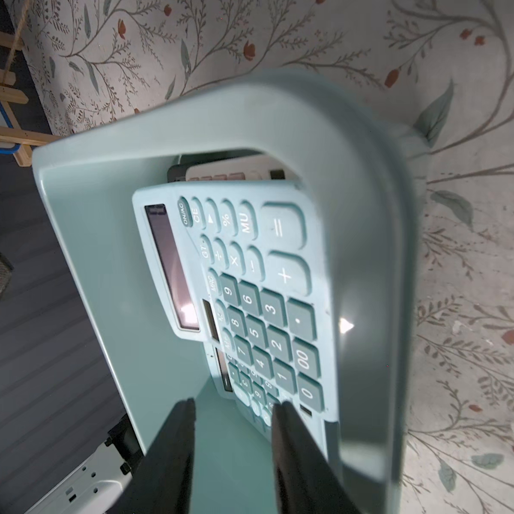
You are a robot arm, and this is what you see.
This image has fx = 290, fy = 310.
The TCP must translate sideways to align with the calculator at (255,290), by 1 centimetre to the right.
The approach depth from the fingertips to the calculator at (255,290) is about 7 centimetres.
